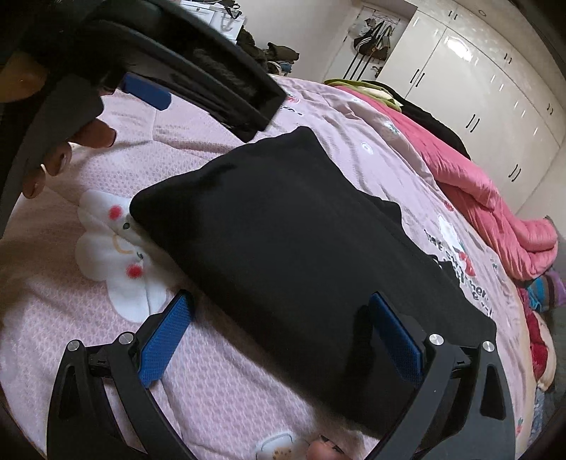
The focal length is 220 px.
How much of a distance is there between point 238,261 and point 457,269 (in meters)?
0.381

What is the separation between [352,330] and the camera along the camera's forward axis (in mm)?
112

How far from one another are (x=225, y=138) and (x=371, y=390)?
0.263 meters

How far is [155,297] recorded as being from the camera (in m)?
0.097

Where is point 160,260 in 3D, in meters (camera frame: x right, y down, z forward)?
(-0.069, 0.016, 0.110)

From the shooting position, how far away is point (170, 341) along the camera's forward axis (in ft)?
0.256

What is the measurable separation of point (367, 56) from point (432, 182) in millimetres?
2839

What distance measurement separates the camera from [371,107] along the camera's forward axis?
20.92 inches

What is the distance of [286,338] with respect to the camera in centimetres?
10.0

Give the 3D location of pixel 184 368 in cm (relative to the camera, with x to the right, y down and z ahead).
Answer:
(-4.6, 6.4, 8.1)

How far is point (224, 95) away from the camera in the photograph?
65mm

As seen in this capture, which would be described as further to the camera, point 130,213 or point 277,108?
point 130,213

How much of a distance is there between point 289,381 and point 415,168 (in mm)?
686

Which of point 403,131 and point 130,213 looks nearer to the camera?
point 130,213

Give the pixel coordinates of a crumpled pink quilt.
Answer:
(488, 198)

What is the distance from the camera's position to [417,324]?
7.7cm

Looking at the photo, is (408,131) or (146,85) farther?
(408,131)

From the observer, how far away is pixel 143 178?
0.140m
